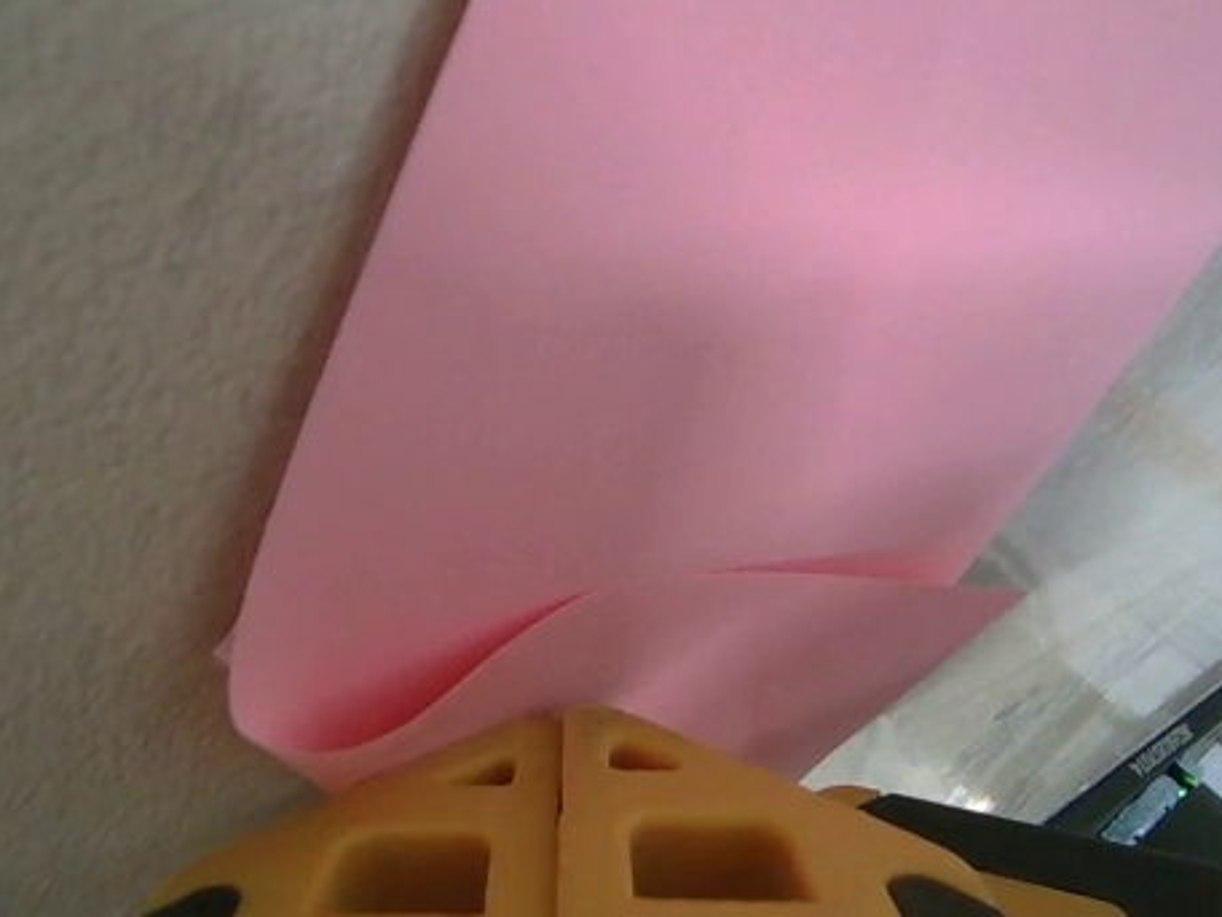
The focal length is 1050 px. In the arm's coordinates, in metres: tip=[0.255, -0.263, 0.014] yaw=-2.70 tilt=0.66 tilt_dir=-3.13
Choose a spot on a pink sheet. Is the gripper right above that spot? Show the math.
Pink sheet: at (880, 60)
Where the gripper would land: (544, 744)
Error right in the picture ≈ 0.025 m
Error up in the picture ≈ 0.059 m
Picture right, in the arm's axes = (cos(yaw), sin(yaw)) = (cos(-2.70), sin(-2.70)) = (-0.904, -0.427)
Picture up, in the arm's axes = (-sin(yaw), cos(yaw)) = (0.427, -0.904)
Move = error right × picture right + error up × picture up = 0.025 × (-0.904, -0.427) + 0.059 × (0.427, -0.904) = (0.003, -0.064) m
Goal = tip + move = (0.255, -0.263) + (0.003, -0.064) = (0.258, -0.327) m
Distance to move = √(0.003² + (-0.064)²) = 0.064 m
Lined up (within 0.02 m)? 0.064 ≥ 0.02, so no
